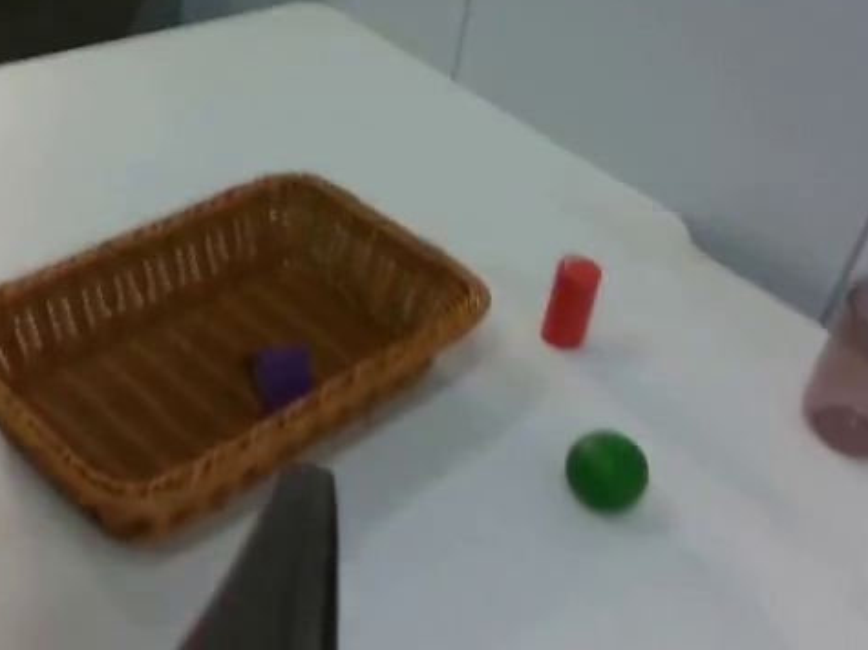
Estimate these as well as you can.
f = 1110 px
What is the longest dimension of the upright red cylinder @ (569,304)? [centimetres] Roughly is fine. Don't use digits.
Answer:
six centimetres
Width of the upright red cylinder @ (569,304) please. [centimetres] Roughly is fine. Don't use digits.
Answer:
three centimetres
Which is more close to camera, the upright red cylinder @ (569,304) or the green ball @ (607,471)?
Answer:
the green ball
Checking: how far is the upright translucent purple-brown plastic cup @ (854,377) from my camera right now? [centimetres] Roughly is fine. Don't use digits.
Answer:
sixty-six centimetres
